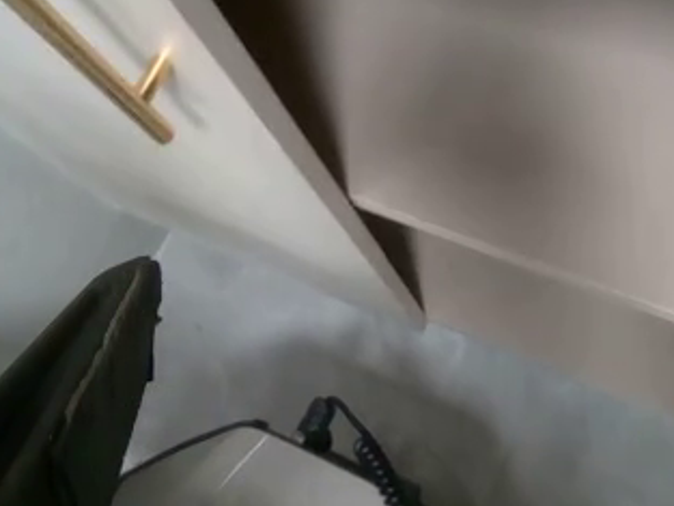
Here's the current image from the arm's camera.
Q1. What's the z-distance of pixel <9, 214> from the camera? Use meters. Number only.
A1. 0.751

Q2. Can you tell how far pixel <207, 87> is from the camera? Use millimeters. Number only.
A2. 330

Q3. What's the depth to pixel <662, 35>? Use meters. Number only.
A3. 0.525

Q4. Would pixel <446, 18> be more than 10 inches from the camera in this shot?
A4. Yes

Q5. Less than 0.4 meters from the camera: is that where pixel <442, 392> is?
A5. No

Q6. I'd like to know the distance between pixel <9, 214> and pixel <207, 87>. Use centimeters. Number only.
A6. 50.6

